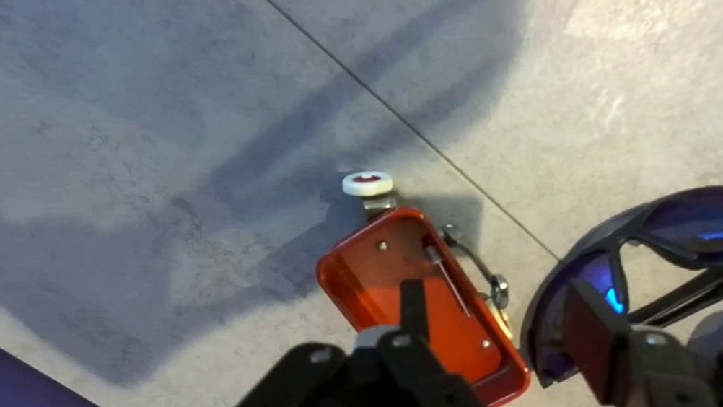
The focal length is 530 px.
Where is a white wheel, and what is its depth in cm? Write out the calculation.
Location: (365, 184)
Endpoints: (342, 184), (393, 184)
Size in the image = 393 − 342 = 51 px
Real size ≈ 2.1 cm
Depth = focal length × real size ÷ size in the image = 530 × 2.1 ÷ 51 = 21.8 cm
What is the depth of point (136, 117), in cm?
22.6
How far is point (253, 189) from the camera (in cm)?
23.7
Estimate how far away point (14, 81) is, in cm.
22.2
